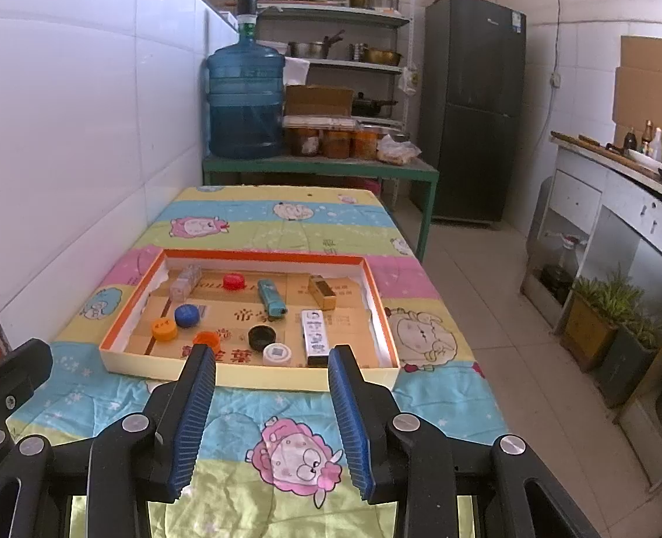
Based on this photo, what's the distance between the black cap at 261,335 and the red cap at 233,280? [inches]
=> About 4.8 in.
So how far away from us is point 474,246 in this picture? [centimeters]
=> About 202.5 cm.
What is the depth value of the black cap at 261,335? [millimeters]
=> About 388 mm.
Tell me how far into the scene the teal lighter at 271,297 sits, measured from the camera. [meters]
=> About 0.440 m.
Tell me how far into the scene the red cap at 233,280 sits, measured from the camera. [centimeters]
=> About 47.9 cm.
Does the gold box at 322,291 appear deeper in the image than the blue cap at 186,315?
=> Yes.
